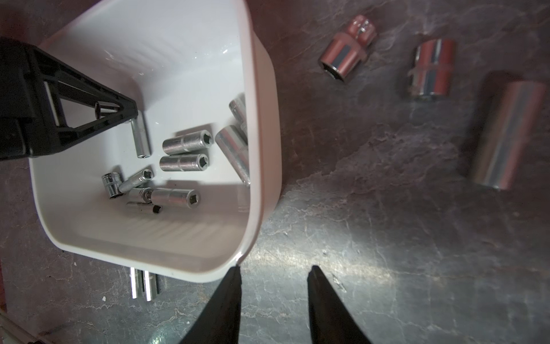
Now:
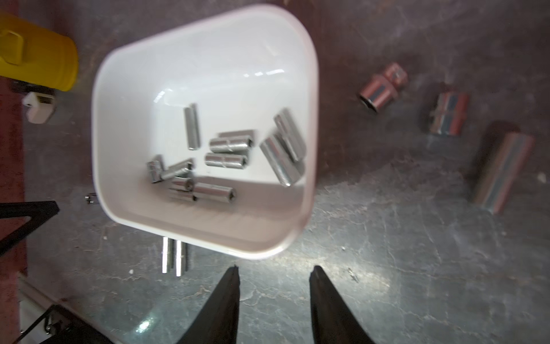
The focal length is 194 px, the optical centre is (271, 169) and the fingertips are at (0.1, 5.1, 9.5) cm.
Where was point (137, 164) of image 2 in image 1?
[92, 179]
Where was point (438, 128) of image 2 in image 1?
[421, 89]
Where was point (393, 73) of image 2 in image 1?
[358, 28]
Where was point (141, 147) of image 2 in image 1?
[95, 158]
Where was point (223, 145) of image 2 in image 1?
[177, 145]
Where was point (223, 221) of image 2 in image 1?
[184, 234]
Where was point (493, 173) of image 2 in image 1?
[495, 138]
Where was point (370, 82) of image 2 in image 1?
[332, 44]
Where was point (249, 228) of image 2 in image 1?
[210, 240]
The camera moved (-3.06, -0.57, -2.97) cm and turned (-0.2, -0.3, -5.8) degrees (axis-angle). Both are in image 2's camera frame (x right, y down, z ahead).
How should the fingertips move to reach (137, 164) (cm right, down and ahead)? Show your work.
In image 1: (92, 179)
Lens distortion: small
Without the rotation = (92, 179) rotated by (0.2, 0.3, 5.8) degrees = (94, 160)
Parallax in x = 94 − 137 = -43 px
Pixels from centre = 94 − 271 = -177 px
Depth = (focal length × move right − pixels from centre × move ahead) / parallax = (194 × (-3.06) − (-177) × (-2.97)) / (-43) = (-593.64 − 525.69) / (-43) = -1119.33 / (-43) = 26.0 cm
Right of the camera = (x − centre x) × depth / focal length = (137 − 271) × 26.0 / 194 = -18.0 cm
Down from the camera = (y − centre y) × depth / focal length = (164 − 169) × 26.0 / 194 = -0.7 cm
From the fingertips = (right, down, depth) − fingertips = (-18.0, -0.7, 26.0) − (0.1, 5.1, 9.5) = (-18.1, -5.8, 16.5) cm
If I closed now, would that point be between the fingertips? no
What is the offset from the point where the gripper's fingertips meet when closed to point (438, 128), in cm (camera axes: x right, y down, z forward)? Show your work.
In image 1: (421, 89)
Lens distortion: small
Without the rotation = (421, 89) rotated by (0.2, 0.3, 5.8) degrees = (430, 104)
Parallax in y = 104 − 128 = -24 px
Pixels from centre = 104 − 169 = -65 px
Depth = (focal length × move down − pixels from centre × move ahead) / parallax = (194 × (-0.57) − (-65) × (-2.97)) / (-24) = (-110.58 − 193.05) / (-24) = -303.63 / (-24) = 12.7 cm
Right of the camera ≈ 11.0 cm
Down from the camera ≈ -2.5 cm
From the fingertips = (right, down, depth) − fingertips = (11.0, -2.5, 12.7) − (0.1, 5.1, 9.5) = (10.9, -7.6, 3.2) cm
If I closed now, would that point be between the fingertips? no
